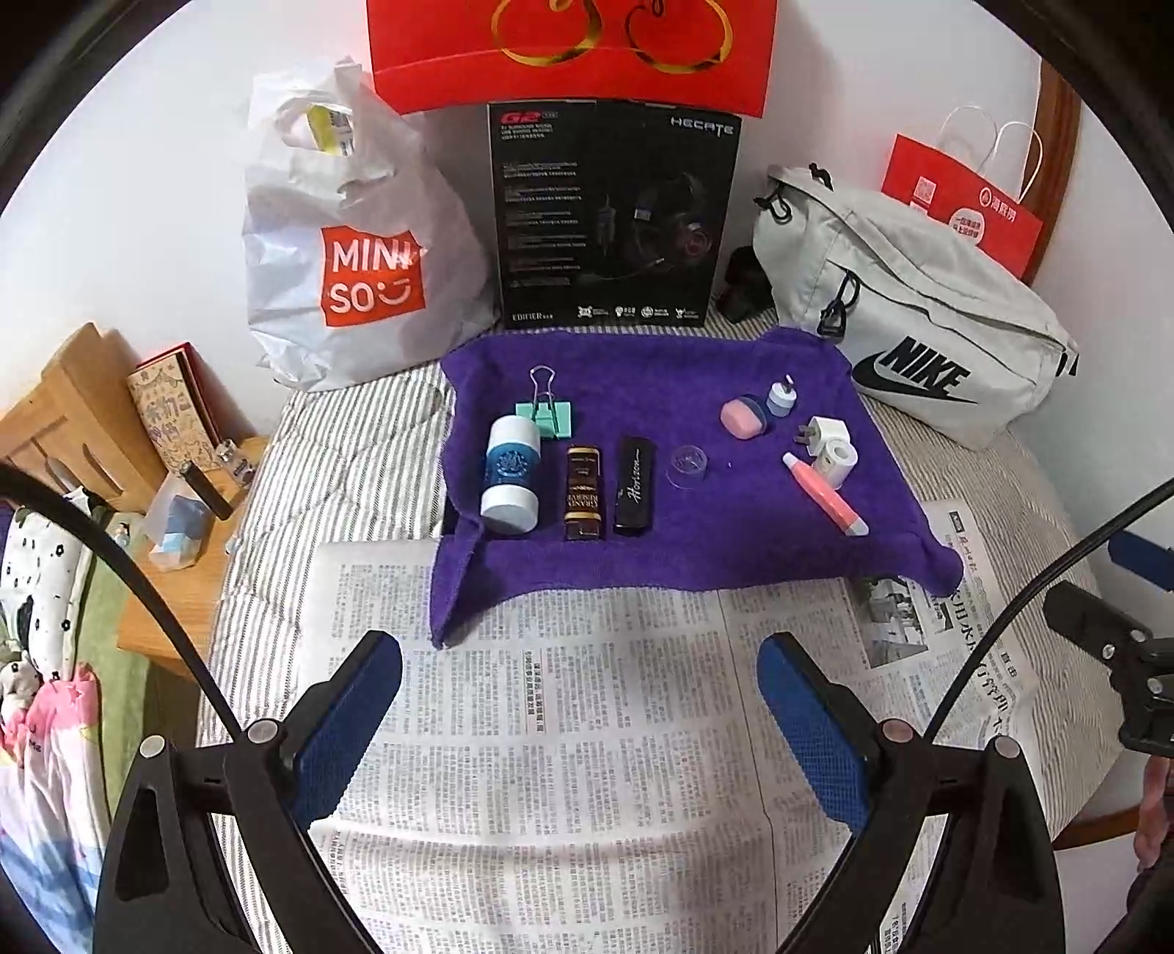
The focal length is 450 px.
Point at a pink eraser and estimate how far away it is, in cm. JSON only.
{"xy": [739, 419], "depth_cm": 33.2}
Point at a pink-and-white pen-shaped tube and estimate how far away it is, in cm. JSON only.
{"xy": [817, 488], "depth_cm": 30.3}
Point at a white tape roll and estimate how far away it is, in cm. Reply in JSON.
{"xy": [837, 459], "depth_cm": 29.6}
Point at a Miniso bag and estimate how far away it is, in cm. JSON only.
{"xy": [365, 256], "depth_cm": 27.2}
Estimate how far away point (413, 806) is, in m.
0.192
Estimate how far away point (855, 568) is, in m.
0.267
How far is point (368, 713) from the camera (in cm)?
8.8
